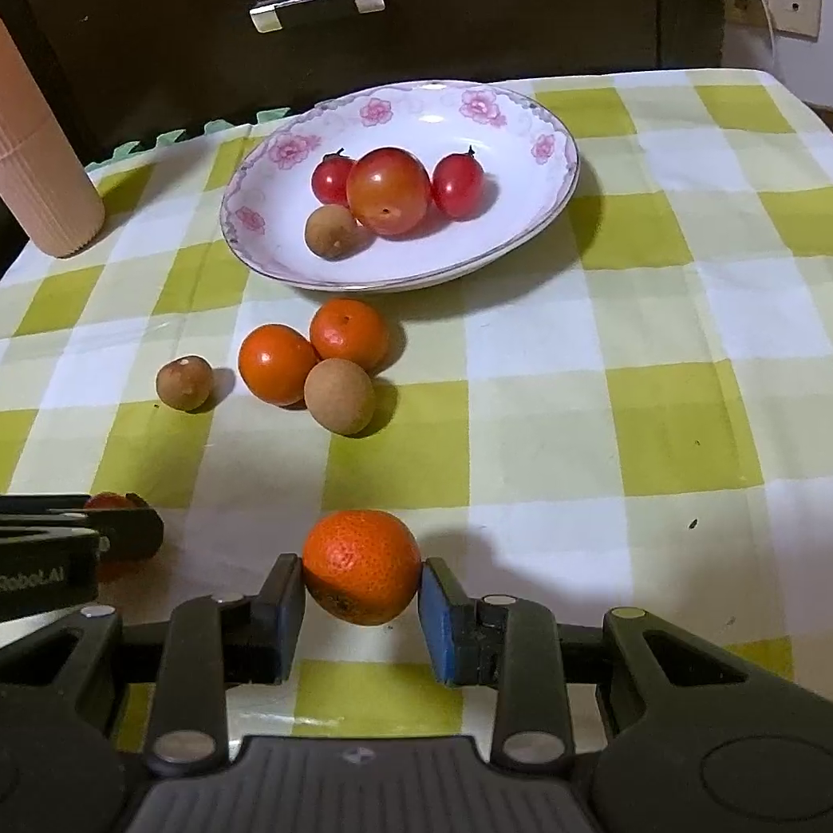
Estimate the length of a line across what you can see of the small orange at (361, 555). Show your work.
Real size ≈ 2.7 cm
Opposite edges: (361, 511), (361, 624)
Size in the image = 624 − 511 = 113 px
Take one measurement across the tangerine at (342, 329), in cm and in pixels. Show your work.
Real size ≈ 3.3 cm
Opposite edges: (312, 320), (390, 345)
Size in the image = √((390 − 312)² + (345 − 320)²) = 82 px
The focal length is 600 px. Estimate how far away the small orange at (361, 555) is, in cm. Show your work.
Depth = focal length × real size ÷ size in the image = 600 × 2.7 ÷ 113 = 14.3 cm
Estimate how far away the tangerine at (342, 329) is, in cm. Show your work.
Depth = focal length × real size ÷ size in the image = 600 × 3.3 ÷ 82 = 24.1 cm
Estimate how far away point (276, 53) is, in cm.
35.8
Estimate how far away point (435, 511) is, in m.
0.210
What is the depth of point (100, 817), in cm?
4.3
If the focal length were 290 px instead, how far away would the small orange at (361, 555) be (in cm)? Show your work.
Depth = focal length × real size ÷ size in the image = 290 × 2.7 ÷ 113 = 6.9 cm
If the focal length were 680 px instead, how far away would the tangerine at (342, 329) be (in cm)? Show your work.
Depth = focal length × real size ÷ size in the image = 680 × 3.3 ÷ 82 = 27.4 cm
